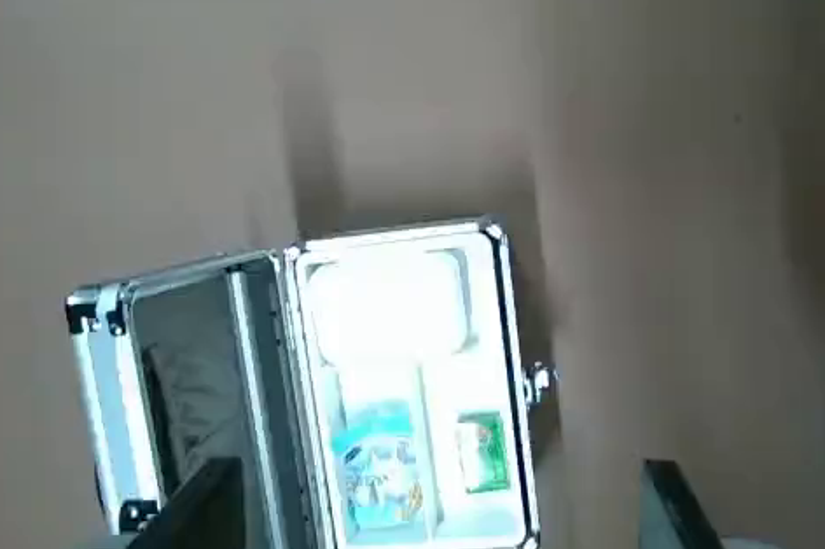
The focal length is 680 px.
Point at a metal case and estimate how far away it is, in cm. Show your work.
Position in the image: (208, 359)
Edges: (98, 481), (527, 399)
Apparent size = sqrt((527 - 98)**2 + (481 - 399)**2) = 437 px
Physical size ~ 27.6 cm
Distance from the camera = focal length * physical size / apparent size = 680 * 27.6 / 437 = 42.9 cm
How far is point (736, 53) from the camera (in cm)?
58.5
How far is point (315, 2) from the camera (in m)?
0.587
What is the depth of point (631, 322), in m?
0.609
